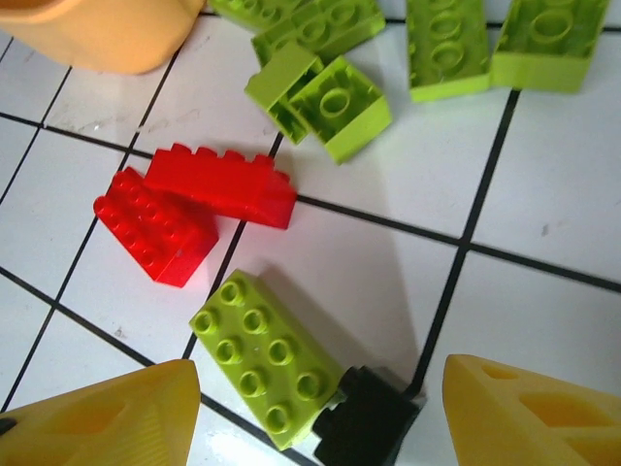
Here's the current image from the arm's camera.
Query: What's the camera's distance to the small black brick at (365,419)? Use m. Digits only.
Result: 0.114
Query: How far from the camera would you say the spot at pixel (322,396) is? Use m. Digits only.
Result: 0.132
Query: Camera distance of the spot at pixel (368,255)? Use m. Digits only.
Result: 0.161
